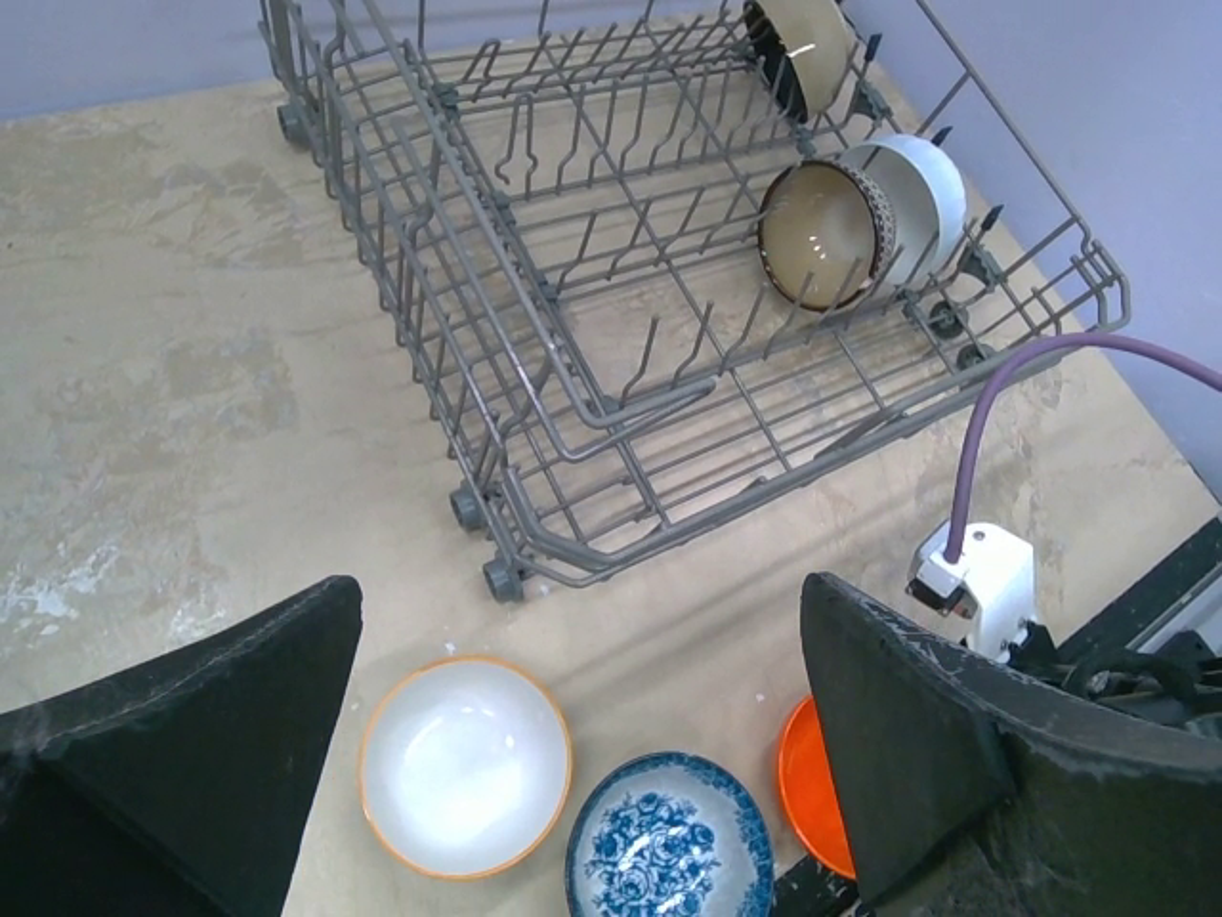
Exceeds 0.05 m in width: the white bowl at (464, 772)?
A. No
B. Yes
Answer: B
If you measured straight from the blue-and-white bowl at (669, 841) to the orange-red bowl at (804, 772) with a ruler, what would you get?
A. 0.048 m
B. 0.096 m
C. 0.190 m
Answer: B
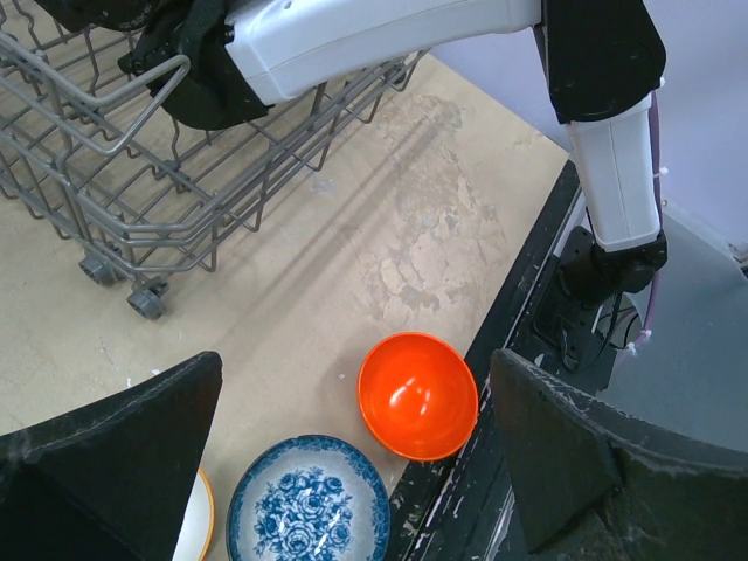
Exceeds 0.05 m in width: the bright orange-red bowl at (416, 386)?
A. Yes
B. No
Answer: A
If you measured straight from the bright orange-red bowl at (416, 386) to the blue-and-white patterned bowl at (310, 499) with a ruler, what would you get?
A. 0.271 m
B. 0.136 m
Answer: B
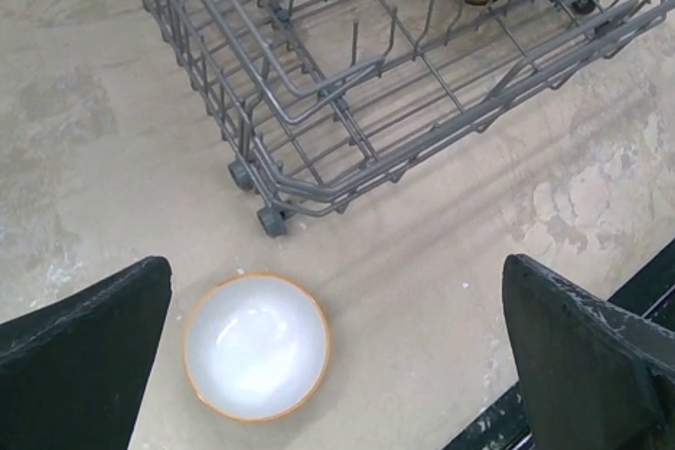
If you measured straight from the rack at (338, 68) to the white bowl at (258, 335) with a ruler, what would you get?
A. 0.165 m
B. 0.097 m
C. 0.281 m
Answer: C
